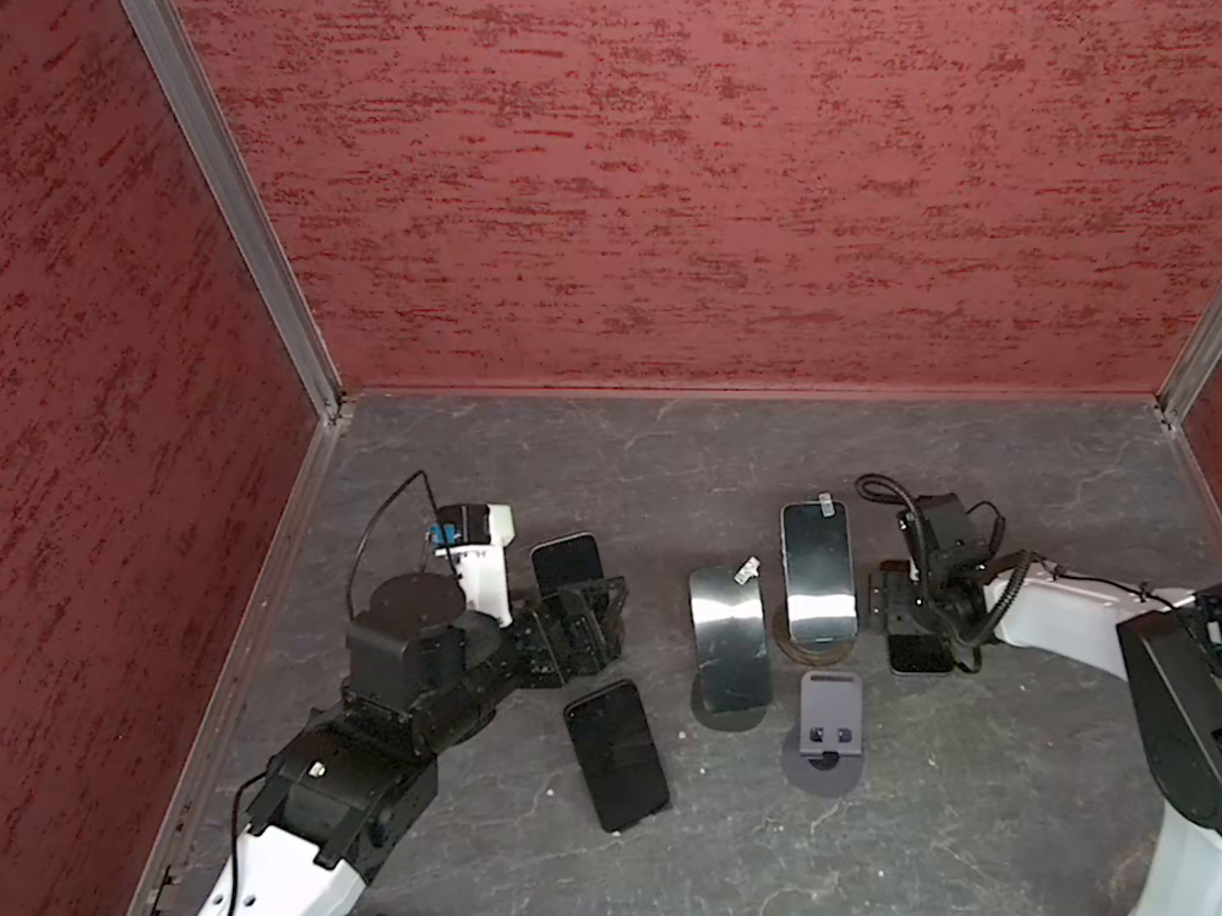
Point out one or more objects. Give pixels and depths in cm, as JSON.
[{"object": "black phone", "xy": [560, 567], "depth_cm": 91.2}, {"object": "dark round centre stand", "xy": [734, 721], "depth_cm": 92.4}, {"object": "reflective phone on centre stand", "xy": [732, 690], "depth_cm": 88.5}]
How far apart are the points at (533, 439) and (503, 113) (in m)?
0.42
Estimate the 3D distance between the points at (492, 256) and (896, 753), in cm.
74.2
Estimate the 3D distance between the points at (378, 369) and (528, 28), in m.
0.55
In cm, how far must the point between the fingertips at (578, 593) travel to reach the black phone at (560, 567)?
17.7
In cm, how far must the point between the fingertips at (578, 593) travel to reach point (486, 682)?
14.3
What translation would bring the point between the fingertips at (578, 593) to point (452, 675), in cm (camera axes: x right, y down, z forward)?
-5.3, 3.0, -17.7
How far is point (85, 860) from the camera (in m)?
0.80
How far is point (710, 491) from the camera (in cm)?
113.1
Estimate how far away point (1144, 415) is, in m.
1.22
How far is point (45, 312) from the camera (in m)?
0.74
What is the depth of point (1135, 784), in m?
0.90
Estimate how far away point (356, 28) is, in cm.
87.7
